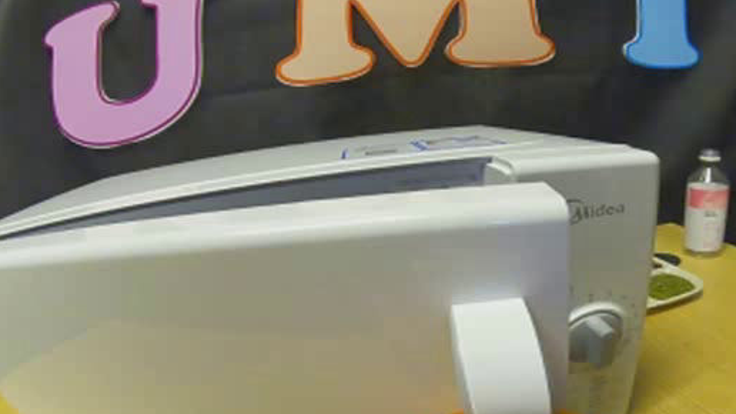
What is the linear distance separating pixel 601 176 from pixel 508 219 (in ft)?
0.276

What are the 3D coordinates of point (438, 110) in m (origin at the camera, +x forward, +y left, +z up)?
(0.580, -0.086, 0.143)

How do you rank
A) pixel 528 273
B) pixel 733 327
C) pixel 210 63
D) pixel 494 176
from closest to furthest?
pixel 528 273 → pixel 494 176 → pixel 733 327 → pixel 210 63

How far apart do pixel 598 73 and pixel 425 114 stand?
26.4 centimetres

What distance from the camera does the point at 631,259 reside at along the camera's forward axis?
191mm

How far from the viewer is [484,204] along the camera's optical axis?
0.126 m

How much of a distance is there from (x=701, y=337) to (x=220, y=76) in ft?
2.102

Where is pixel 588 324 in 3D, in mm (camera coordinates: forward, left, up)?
(196, -105, -66)

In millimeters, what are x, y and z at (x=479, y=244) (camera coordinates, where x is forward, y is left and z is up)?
(125, -31, -12)

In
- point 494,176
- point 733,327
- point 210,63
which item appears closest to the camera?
point 494,176

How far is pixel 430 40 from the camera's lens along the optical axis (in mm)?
556

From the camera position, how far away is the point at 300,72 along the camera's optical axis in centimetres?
56.0

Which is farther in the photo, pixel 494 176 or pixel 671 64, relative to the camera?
pixel 671 64

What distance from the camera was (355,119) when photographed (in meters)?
0.587

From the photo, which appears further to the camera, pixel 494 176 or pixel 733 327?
pixel 733 327

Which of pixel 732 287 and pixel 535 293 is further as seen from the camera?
pixel 732 287

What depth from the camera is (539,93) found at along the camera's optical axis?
0.579 meters

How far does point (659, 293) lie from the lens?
0.395 metres

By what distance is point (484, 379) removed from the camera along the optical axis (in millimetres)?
106

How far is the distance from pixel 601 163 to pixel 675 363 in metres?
0.249

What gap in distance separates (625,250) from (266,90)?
0.498 meters

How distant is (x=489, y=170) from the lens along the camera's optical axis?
19.1 centimetres

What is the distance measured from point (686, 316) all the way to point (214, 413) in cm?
42.2
